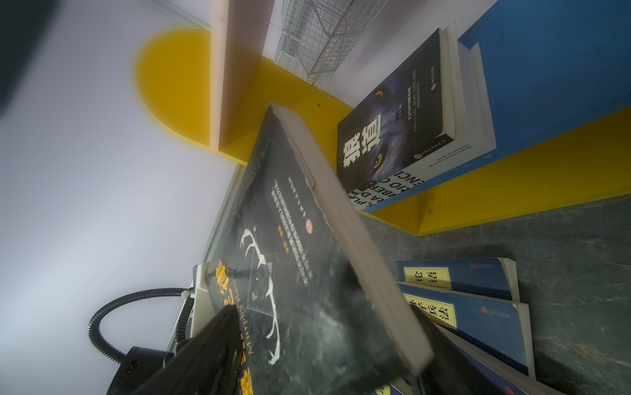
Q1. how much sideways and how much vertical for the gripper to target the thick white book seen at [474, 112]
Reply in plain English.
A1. 6.2 inches to the right and 2.1 inches up to line up with the thick white book seen at [474, 112].

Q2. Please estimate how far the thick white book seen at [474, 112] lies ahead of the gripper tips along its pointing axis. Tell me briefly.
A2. Looks like 6.5 inches.

